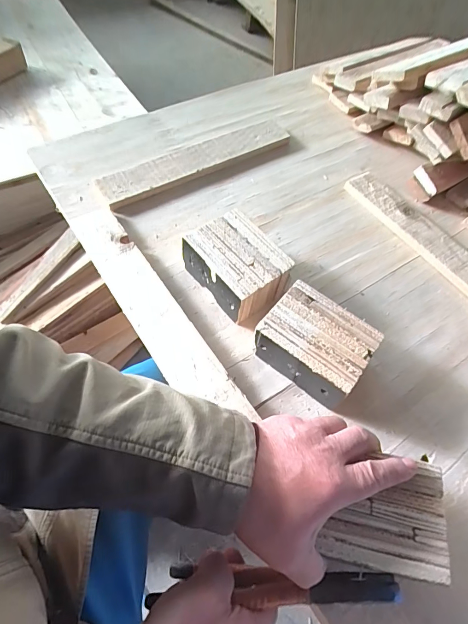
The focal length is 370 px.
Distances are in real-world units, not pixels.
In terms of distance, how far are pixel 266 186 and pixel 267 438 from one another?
1.581ft

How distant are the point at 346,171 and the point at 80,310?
80.0 centimetres

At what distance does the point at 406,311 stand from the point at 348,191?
26.1 centimetres

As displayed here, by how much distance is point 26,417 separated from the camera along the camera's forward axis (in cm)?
24.4

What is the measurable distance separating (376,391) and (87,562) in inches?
13.90

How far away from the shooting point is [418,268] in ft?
1.887

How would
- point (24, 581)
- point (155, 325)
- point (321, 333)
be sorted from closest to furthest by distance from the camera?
point (24, 581), point (321, 333), point (155, 325)

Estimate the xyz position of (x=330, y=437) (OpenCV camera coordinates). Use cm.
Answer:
(8.2, 10.6, 31.3)

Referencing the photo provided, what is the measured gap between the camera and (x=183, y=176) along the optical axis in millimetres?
634

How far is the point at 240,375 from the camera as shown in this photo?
445mm

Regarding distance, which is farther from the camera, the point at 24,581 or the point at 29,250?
the point at 29,250

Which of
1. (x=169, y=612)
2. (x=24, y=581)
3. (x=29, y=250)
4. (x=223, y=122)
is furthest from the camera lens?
(x=29, y=250)

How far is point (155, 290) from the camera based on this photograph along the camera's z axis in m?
0.478

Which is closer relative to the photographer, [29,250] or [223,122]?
[223,122]

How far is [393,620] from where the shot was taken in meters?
0.320

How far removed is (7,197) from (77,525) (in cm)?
120.2

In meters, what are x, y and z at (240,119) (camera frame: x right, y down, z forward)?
(0.014, -0.428, 0.821)

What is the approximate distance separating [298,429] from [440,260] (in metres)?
0.409

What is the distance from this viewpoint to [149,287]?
48.2 cm

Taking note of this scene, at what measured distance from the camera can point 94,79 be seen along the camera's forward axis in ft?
6.096

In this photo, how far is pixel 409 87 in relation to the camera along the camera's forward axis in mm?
637

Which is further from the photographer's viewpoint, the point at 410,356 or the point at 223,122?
the point at 223,122

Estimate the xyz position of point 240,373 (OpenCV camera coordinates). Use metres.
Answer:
(0.008, 0.074, 0.447)
